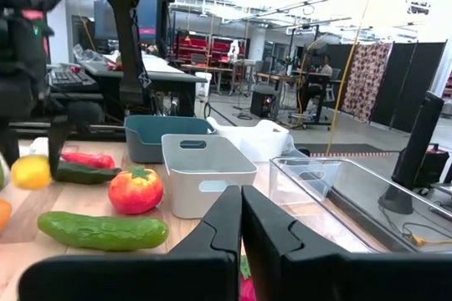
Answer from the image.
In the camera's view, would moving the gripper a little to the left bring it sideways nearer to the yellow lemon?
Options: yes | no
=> yes
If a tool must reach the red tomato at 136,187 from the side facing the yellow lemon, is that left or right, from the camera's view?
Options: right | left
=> left
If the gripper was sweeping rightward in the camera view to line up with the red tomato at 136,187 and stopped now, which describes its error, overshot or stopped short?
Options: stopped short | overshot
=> overshot
